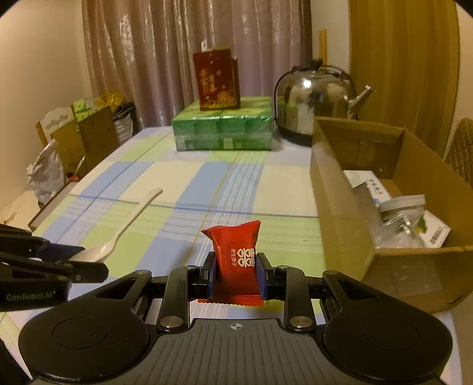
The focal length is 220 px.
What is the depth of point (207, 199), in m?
0.42
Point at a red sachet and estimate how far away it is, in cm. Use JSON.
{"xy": [233, 242], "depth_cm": 14.5}
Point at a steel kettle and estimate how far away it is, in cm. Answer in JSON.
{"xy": [314, 90], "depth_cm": 50.9}
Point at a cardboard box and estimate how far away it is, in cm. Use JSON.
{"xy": [417, 171], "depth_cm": 31.7}
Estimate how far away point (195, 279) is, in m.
0.10
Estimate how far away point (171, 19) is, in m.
1.09
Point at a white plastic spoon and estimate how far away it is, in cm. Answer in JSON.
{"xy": [96, 254], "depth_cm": 17.9}
